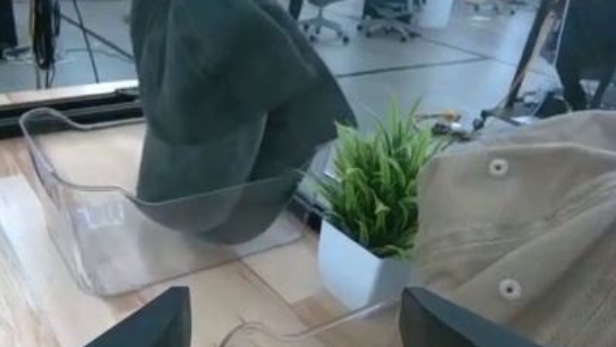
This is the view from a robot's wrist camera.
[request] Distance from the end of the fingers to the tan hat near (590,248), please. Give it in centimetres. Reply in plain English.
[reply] The straight-line distance between the gripper tips and the tan hat near (590,248) is 14.5 centimeters.
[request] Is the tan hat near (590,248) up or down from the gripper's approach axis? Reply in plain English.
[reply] For pointing at the tan hat near (590,248), the required vertical shift in gripper coordinates is down.
